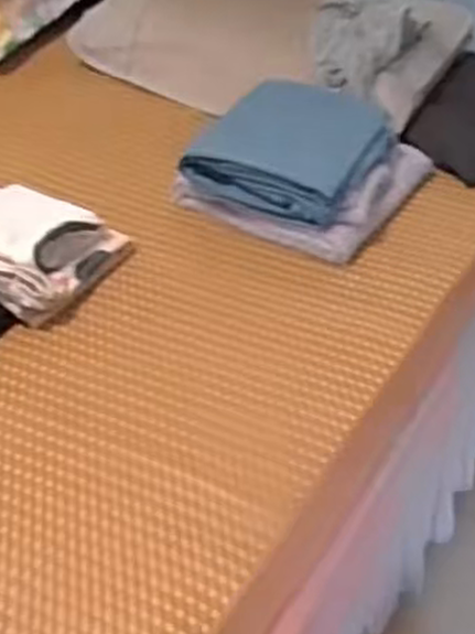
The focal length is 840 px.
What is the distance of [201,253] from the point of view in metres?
1.31

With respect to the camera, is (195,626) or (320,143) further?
(320,143)

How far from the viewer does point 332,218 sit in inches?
48.05

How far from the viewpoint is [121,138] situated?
62.56 inches

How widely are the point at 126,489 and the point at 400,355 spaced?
40.4cm

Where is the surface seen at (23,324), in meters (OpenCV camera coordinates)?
(-0.296, 0.014, 1.208)

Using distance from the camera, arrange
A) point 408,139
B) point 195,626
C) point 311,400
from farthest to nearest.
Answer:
point 408,139, point 311,400, point 195,626

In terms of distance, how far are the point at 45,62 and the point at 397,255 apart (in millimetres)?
933

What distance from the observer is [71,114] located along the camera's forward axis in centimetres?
168.6

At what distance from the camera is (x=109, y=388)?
1.09 metres

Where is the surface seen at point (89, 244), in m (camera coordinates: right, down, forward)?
(-0.217, -0.104, 1.291)

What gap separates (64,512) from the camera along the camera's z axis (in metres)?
0.96

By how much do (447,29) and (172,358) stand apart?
33.88 inches

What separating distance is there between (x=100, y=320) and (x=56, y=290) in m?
0.07

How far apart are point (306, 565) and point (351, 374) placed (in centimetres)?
30.0

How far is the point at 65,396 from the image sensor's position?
3.586 ft

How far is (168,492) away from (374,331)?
37.4 cm

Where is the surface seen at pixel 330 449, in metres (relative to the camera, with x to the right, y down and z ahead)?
(0.111, 0.159, 0.994)

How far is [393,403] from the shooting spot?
1.00 metres

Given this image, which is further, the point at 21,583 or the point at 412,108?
the point at 412,108

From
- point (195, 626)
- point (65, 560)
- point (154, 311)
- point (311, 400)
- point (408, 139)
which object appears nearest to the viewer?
point (195, 626)

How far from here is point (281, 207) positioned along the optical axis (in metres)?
1.26
